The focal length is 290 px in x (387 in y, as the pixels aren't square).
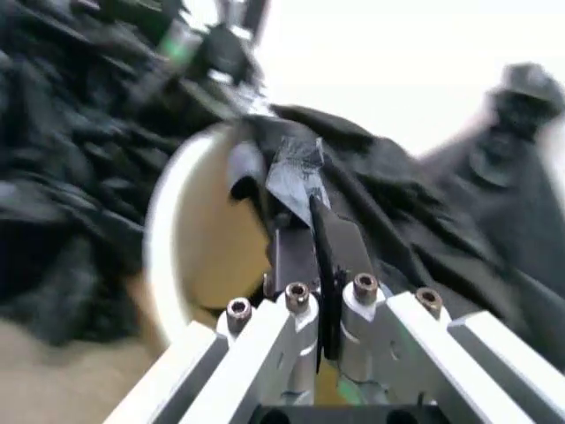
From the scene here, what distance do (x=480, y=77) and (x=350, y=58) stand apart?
0.235 meters

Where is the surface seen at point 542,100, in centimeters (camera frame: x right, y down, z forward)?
(32.4, -10.4, 34.7)

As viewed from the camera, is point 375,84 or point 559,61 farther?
point 375,84

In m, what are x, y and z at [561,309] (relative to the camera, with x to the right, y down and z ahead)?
(0.336, 0.085, 0.336)

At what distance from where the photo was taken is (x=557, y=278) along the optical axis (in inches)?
13.41

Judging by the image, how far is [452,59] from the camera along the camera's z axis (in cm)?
45.3

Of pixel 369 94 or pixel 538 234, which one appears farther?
pixel 369 94

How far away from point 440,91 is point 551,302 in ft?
0.872

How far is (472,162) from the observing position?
1.311ft

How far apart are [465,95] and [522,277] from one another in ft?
0.695

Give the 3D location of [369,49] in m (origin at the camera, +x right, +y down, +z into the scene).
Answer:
(0.177, -0.238, 0.554)

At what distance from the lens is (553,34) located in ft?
1.229

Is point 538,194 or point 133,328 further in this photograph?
point 133,328

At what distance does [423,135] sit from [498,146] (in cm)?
11.1

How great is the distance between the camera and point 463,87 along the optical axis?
1.440 ft

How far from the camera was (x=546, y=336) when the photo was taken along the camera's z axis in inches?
13.40

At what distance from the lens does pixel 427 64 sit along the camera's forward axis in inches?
18.82

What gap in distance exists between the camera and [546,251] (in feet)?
1.142

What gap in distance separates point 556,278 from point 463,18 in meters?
0.311

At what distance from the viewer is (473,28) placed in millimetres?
437

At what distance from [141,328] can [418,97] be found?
63.2cm
